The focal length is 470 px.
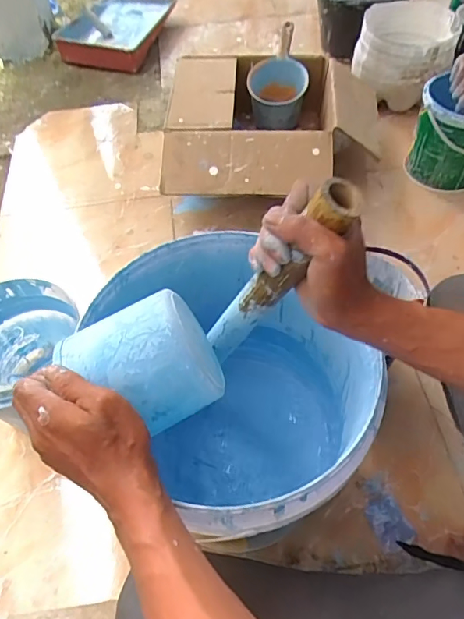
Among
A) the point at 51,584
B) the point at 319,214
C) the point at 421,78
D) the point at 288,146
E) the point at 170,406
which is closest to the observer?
the point at 319,214

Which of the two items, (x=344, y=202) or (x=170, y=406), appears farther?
(x=170, y=406)

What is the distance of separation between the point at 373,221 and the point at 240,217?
30.0 cm

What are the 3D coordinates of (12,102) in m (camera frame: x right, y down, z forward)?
(-0.649, -0.611, 1.387)

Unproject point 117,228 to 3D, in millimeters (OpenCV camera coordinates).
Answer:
(-260, -183, 1071)

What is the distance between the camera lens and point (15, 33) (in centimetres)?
145.1

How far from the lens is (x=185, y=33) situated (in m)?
1.582

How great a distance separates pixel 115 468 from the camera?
0.343 meters

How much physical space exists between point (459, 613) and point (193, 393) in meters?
0.299

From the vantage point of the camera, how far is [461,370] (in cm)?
37.0

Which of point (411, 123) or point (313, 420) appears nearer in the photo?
point (313, 420)

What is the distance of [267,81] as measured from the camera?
1129 millimetres

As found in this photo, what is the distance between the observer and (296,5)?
1686 millimetres

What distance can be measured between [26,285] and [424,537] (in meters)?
0.711

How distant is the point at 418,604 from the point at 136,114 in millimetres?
1272

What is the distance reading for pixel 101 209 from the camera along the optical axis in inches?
43.48

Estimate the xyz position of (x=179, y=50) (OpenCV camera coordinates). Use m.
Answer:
(-0.168, -0.830, 1.511)

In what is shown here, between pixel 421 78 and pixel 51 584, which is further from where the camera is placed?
pixel 421 78

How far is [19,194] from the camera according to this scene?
3.737 ft

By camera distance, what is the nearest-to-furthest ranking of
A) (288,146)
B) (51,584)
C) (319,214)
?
(319,214)
(51,584)
(288,146)

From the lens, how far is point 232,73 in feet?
3.616

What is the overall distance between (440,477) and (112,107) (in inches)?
47.42

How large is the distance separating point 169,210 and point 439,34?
91.1cm
